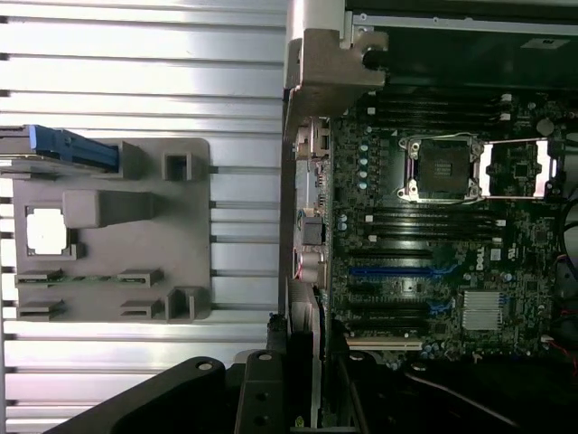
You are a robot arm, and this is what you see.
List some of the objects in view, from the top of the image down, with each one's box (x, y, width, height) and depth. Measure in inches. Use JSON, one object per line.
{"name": "green computer motherboard", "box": [319, 90, 245, 274], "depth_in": 15.7}
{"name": "blue black component", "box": [0, 125, 119, 50], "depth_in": 9.5}
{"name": "silver CPU chip", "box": [26, 208, 43, 47], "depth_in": 15.1}
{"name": "blue black component", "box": [350, 265, 107, 13], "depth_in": 15.7}

